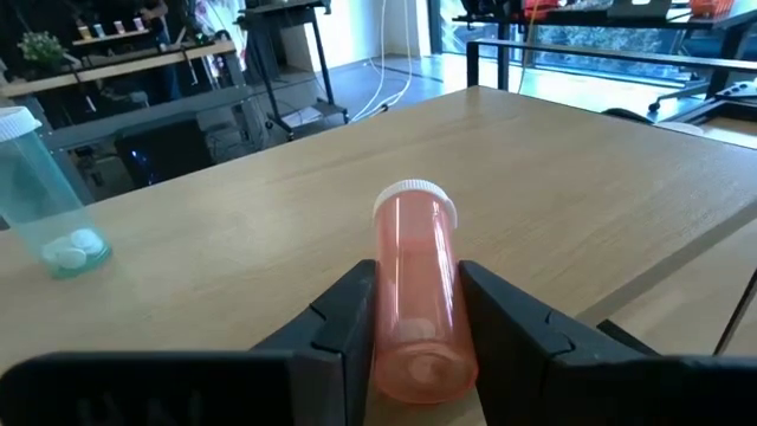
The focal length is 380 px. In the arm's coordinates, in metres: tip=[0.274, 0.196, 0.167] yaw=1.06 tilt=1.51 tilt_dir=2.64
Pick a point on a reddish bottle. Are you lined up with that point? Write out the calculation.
Reddish bottle: at (412, 237)
Spot straight below the gripper: (417, 283)
Offset right in the image ≈ 0.000 m
Offset up in the image ≈ 0.007 m
Image right, in the arm's axes = (cos(yaw), sin(yaw)) = (cos(1.06), sin(1.06)) = (0.489, 0.872)
Image up, in the arm's axes = (-sin(yaw), cos(yaw)) = (-0.872, 0.489)
Move = offset right × image right + offset up × image up = 0.000 × (0.489, 0.872) + 0.007 × (-0.872, 0.489) = (-0.006, 0.003) m
New position = tip + move = (0.274, 0.196) + (-0.006, 0.003) = (0.268, 0.199) m
Length of the move = √((-0.006)² + 0.003²) = 0.007 m
Lined up (within 0.02 m)? 0.007 < 0.02, so yes
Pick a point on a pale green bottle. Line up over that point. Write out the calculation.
Pale green bottle: at (49, 194)
Spot straight below the gripper: (417, 283)
Offset right in the image ≈ -0.130 m
Offset up in the image ≈ 0.036 m
Image right, in the arm's axes = (cos(yaw), sin(yaw)) = (cos(1.06), sin(1.06)) = (0.489, 0.872)
Image up, in the arm's axes = (-sin(yaw), cos(yaw)) = (-0.872, 0.489)
Move = offset right × image right + offset up × image up = -0.130 × (0.489, 0.872) + 0.036 × (-0.872, 0.489) = (-0.095, -0.096) m
New position = tip + move = (0.274, 0.196) + (-0.095, -0.096) = (0.179, 0.100) m
Length of the move = √((-0.095)² + (-0.096)²) = 0.135 m
Lined up before moving (within 0.02 m)? 0.135 ≥ 0.02, so no
